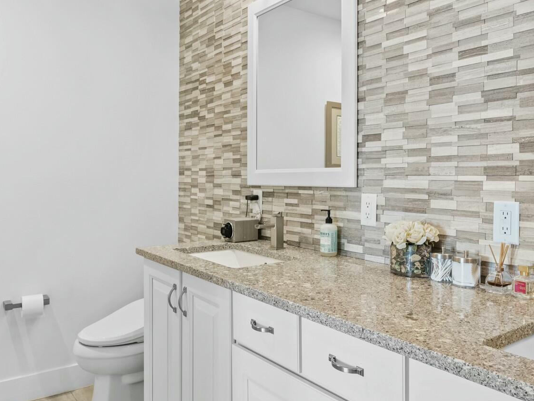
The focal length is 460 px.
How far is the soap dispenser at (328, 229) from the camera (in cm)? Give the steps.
Edges: (329, 209), (328, 256)
Physical size ≈ 18.6 cm
Size in the image = √((329 - 328)² + (256 - 209)²) = 47 px
Depth = focal length × physical size / size in the image = 460 × 18.6 / 47 = 182.0 cm
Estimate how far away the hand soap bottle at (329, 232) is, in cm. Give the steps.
Edges: (329, 209), (328, 256)
Physical size ≈ 18.5 cm
Size in the image = √((329 - 328)² + (256 - 209)²) = 47 px
Depth = focal length × physical size / size in the image = 460 × 18.5 / 47 = 181.1 cm
